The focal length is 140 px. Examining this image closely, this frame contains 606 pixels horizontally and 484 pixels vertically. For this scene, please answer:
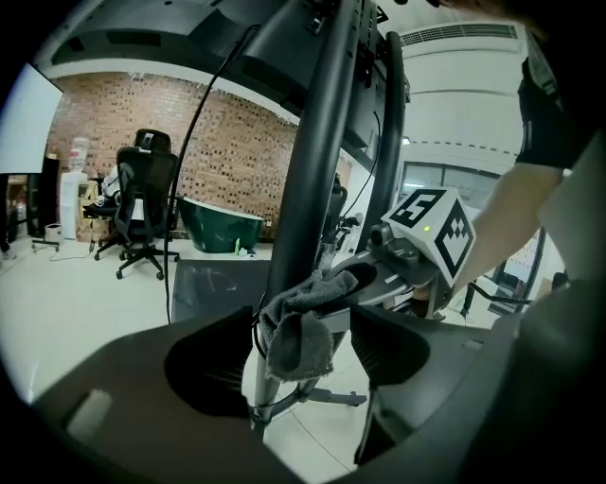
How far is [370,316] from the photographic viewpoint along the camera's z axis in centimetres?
5.1

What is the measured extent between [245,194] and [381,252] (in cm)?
254.6

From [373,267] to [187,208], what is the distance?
6.282 ft

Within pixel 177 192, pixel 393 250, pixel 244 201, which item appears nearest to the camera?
pixel 393 250

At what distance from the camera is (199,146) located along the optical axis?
1600mm

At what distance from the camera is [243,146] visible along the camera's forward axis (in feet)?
6.620

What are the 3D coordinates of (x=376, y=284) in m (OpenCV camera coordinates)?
(0.071, 0.044, 0.126)

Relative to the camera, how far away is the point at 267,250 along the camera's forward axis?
2377 mm

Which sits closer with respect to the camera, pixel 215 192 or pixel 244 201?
pixel 215 192

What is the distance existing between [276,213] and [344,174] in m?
2.263

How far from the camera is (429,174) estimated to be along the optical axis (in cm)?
254.9

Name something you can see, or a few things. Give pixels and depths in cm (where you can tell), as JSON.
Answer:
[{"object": "dark green tub", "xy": [219, 224], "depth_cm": 163.6}, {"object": "red brick wall", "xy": [123, 142]}, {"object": "tall black high-backed chair", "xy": [142, 203]}]

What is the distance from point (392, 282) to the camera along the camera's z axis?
0.396 feet

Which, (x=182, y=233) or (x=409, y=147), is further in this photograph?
(x=409, y=147)

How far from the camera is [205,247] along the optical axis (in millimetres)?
1663

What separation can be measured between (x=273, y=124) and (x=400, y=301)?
303.4cm

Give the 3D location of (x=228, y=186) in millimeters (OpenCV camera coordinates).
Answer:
(-1204, -842, 2094)

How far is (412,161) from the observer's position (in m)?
2.799
